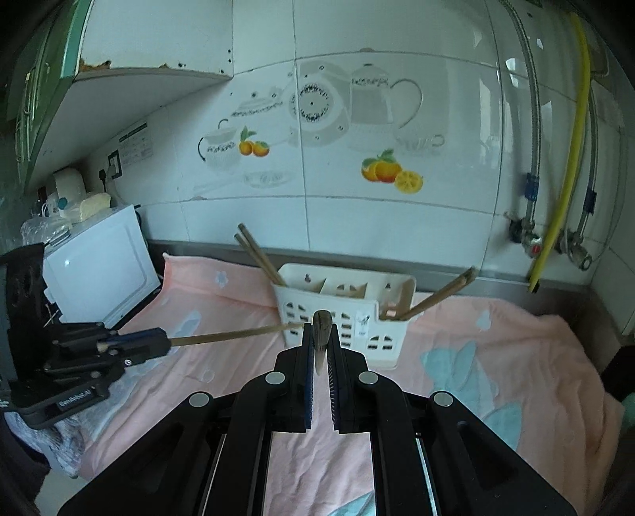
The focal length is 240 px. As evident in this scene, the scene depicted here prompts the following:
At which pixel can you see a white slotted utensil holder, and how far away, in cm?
(345,305), 30.5 cm

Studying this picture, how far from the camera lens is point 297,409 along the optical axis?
0.068 meters

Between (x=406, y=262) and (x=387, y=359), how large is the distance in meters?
0.174

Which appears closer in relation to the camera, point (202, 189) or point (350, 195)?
point (350, 195)

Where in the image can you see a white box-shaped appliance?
(99, 261)

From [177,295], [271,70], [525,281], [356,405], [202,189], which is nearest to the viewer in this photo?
[356,405]

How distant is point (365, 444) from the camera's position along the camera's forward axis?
0.253m

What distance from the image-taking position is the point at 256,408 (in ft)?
0.213

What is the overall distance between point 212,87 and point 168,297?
507 millimetres

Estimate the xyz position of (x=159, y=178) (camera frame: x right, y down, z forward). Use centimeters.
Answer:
(-40.0, -23.2, 49.8)

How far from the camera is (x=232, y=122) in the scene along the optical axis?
0.377 metres

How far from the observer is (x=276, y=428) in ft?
0.223

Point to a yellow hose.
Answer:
[573,158]

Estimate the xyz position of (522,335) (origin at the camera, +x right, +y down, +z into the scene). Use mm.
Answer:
(393, 125, 331)

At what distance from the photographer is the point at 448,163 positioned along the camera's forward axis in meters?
0.311

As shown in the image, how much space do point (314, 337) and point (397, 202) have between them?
316 mm

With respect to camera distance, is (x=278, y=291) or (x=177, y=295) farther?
(x=177, y=295)

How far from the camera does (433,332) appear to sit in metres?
0.411

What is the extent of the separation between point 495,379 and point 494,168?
0.343 m

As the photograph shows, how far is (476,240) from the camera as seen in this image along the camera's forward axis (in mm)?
355
